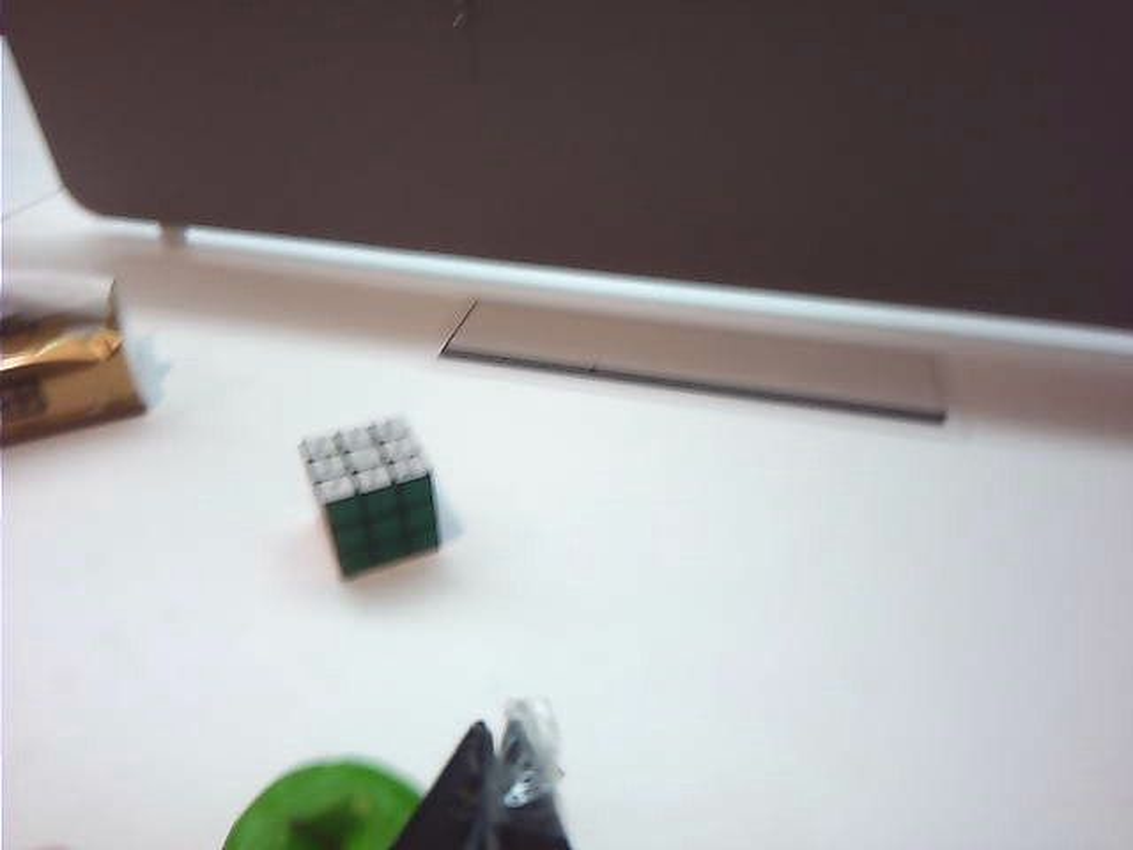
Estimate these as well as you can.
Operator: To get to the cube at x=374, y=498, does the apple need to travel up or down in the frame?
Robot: up
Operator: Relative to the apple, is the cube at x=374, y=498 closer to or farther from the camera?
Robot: farther
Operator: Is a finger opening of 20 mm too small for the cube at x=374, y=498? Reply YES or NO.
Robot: YES
